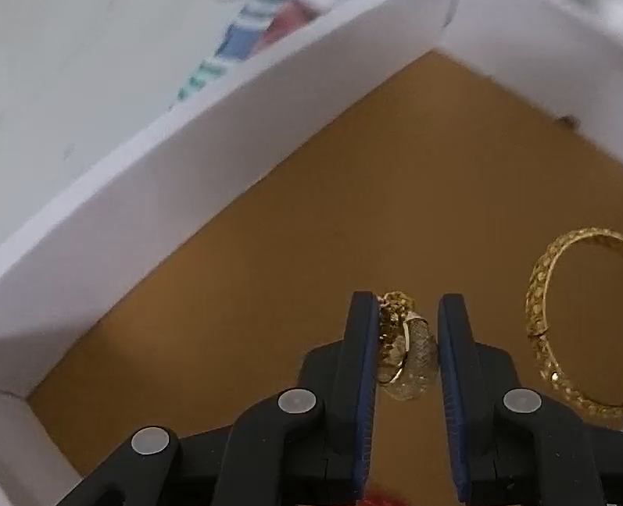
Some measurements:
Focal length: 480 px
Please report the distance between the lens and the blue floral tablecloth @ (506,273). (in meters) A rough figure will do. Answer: I can't answer that: there isn't a blue floral tablecloth in the photo.
Compute the depth of the white box @ (221,169) in camera coordinates. (in meters) A rough figure will do. Answer: Roughly 0.28 m
